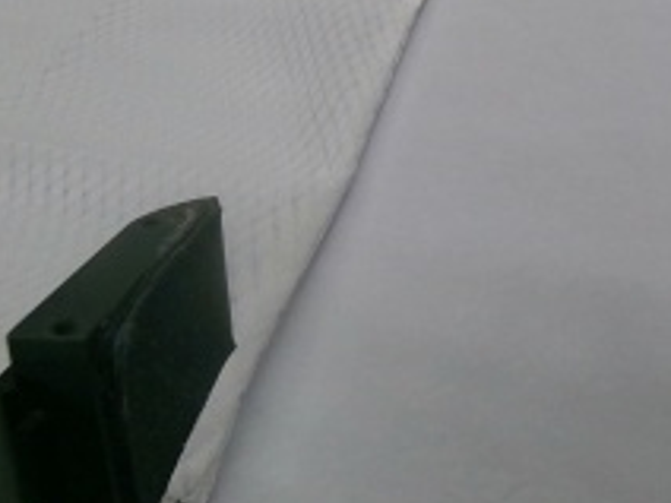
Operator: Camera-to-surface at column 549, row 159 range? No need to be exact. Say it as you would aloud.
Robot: twenty-two centimetres
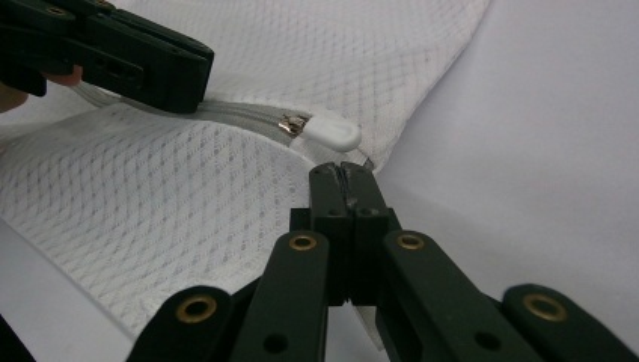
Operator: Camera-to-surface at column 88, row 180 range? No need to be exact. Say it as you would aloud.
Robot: fifteen centimetres
